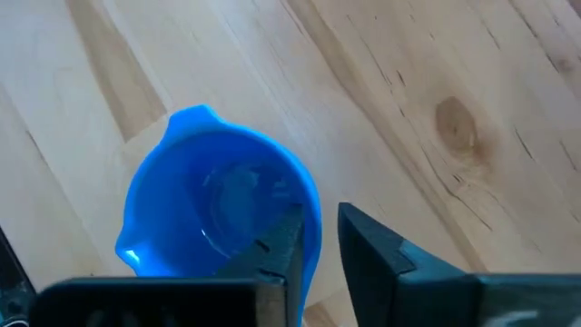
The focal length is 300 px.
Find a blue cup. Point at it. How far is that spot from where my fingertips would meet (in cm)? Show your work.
Where the fingertips would meet: pixel (324, 214), depth ≈ 10.9 cm
Blue cup: pixel (219, 182), depth ≈ 14.4 cm
Forward = object depth - fingertip depth = 14.4 - 10.9 = 3.5 cm
Right of the fingertips ≈ -4.8 cm
Down from the fingertips ≈ -1.0 cm
Distance = sqrt(forward^2 + right^2 + down^2) = sqrt(3.5^2 + (-4.8)^2 + (-1.0)^2) = 6.0 cm
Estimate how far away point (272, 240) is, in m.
0.074
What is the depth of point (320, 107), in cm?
14.5
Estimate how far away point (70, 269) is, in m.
0.173
